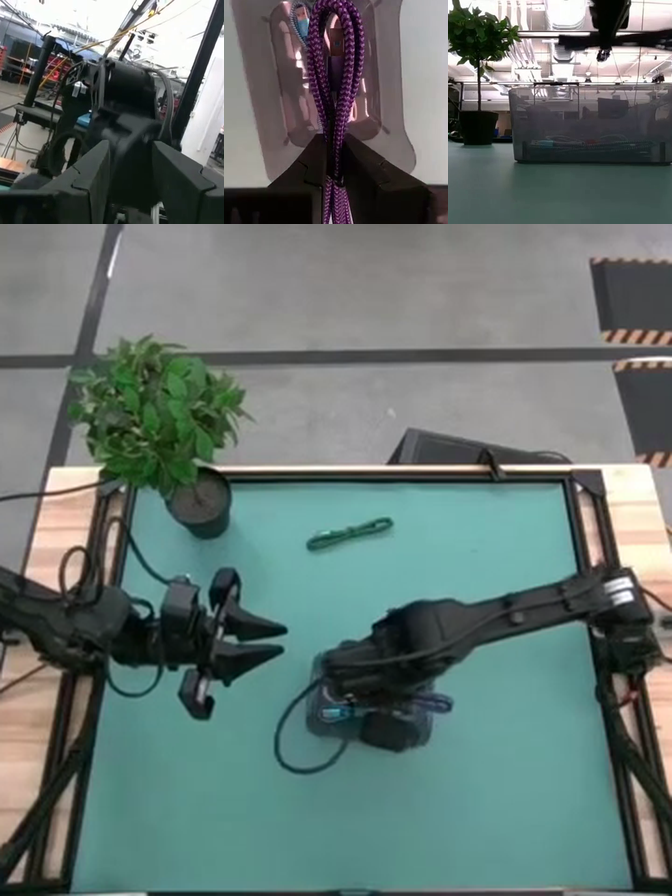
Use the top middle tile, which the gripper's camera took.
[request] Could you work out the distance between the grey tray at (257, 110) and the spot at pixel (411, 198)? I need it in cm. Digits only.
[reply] 24.4
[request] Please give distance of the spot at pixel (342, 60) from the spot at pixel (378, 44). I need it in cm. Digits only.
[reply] 17.2
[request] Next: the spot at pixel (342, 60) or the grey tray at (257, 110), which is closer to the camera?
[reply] spot at pixel (342, 60)
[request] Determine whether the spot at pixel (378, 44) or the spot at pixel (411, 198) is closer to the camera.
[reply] spot at pixel (411, 198)
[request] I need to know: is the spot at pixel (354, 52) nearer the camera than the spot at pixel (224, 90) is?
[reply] yes
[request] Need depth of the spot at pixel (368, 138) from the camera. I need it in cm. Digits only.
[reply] 27.5
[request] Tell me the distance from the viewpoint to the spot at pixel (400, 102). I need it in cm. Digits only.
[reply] 26.7
